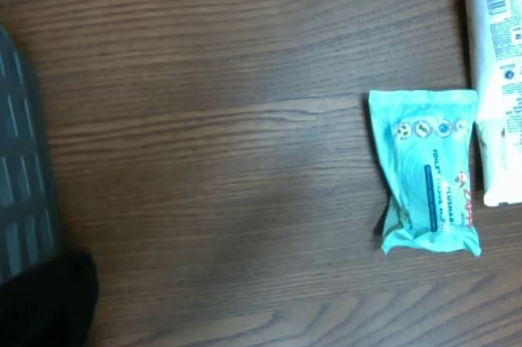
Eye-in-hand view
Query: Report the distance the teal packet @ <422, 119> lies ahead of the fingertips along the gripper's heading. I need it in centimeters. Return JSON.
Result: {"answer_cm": 22.1}
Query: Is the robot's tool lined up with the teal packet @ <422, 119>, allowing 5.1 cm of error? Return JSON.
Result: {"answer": false}
